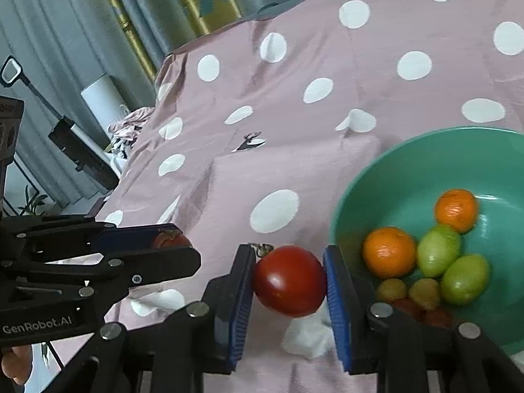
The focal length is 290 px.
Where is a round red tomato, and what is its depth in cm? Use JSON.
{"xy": [288, 280], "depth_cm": 10.2}
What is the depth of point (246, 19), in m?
0.643
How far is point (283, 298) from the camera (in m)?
0.101
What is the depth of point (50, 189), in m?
1.837
